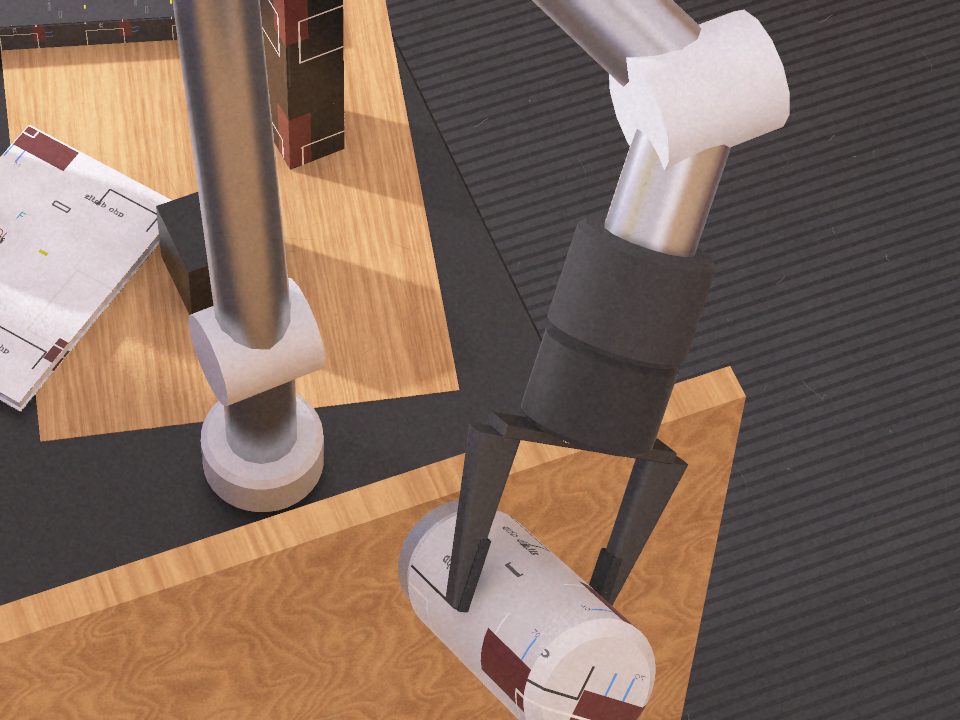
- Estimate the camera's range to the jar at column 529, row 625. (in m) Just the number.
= 1.33
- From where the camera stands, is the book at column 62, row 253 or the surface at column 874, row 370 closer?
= book at column 62, row 253
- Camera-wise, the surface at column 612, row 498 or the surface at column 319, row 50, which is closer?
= surface at column 612, row 498
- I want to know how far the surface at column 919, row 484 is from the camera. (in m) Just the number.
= 2.60
